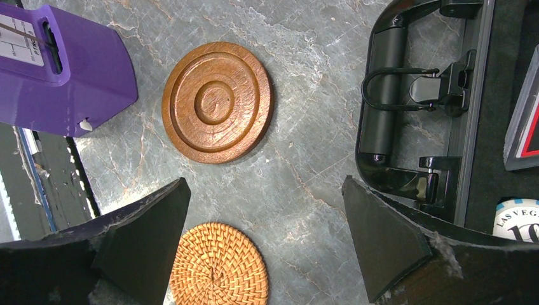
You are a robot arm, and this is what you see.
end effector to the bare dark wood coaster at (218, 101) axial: 0.112 meters.
